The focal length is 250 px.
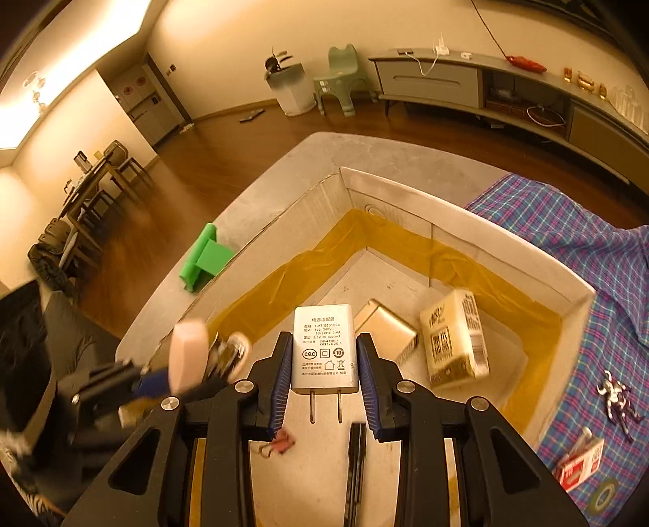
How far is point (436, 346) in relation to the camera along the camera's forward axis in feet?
0.615

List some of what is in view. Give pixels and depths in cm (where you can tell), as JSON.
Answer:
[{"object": "gold metal case", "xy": [385, 332], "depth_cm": 19.5}, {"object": "black pen", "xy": [360, 458], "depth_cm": 17.6}, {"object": "blue plaid cloth", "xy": [568, 226]}, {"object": "tape roll", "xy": [602, 492]}, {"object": "small silver figurine", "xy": [616, 399]}, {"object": "white two-pin power adapter", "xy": [324, 348], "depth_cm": 10.7}]

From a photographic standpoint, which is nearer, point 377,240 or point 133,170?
point 377,240

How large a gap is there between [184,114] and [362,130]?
13.729 feet

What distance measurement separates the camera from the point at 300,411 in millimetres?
221

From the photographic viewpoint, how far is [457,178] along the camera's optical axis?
12.66 inches

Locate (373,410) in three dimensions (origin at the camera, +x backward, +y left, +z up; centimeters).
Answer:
(-7.2, -1.6, -4.5)

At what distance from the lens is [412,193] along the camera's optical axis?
166 millimetres

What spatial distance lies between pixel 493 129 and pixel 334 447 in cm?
162.6

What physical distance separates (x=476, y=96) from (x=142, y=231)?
265.0 cm

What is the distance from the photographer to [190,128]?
11.374ft

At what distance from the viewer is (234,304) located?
20.2cm

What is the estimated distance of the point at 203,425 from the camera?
60 millimetres

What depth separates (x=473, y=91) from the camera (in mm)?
823

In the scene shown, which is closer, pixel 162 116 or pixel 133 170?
pixel 133 170

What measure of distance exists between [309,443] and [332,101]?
229.5 centimetres

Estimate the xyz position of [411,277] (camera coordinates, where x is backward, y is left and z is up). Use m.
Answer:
(-0.257, -0.093, -0.004)

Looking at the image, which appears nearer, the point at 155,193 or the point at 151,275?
the point at 151,275
